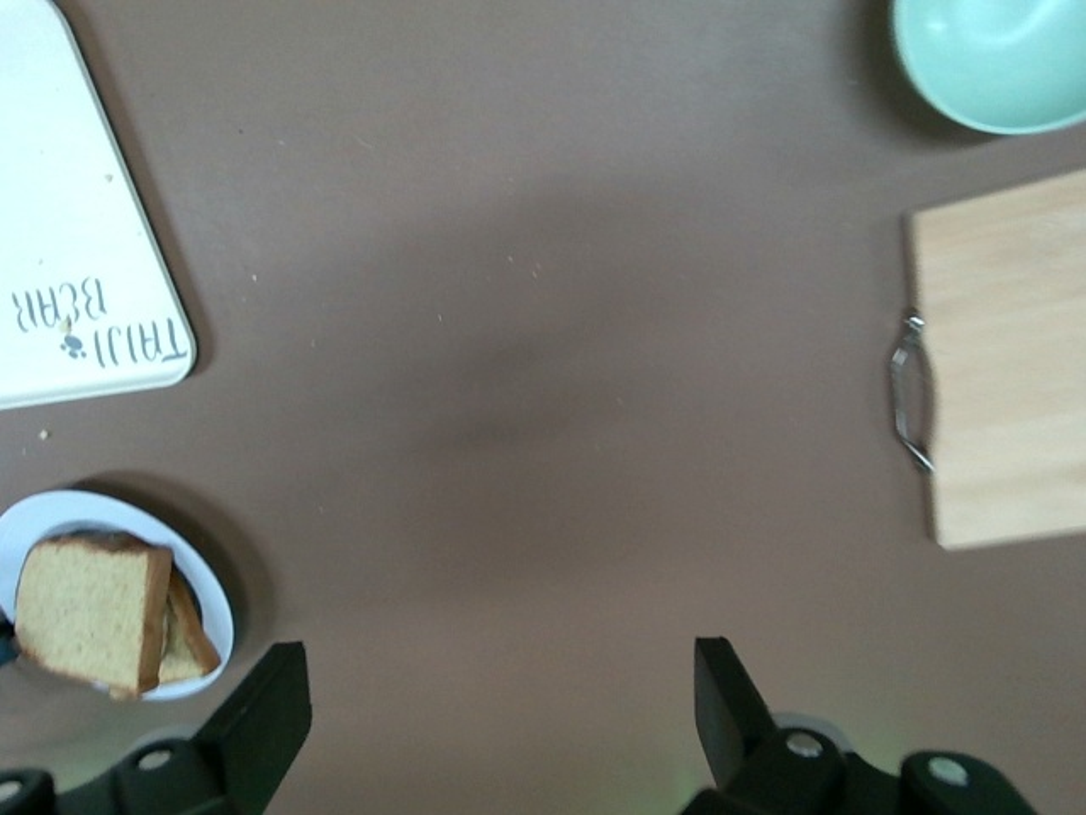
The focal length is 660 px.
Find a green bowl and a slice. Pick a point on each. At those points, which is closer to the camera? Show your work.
Green bowl: at (996, 63), depth ≈ 34.1 cm
Slice: at (92, 590), depth ≈ 52.9 cm
Comparison: 34.1 < 52.9
Closer to the camera: green bowl
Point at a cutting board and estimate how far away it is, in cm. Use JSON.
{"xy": [1002, 255], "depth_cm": 37.6}
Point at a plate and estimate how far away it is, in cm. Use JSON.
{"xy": [39, 517], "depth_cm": 53.3}
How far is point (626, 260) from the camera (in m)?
0.418
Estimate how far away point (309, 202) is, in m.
0.430
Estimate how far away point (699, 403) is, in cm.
44.9
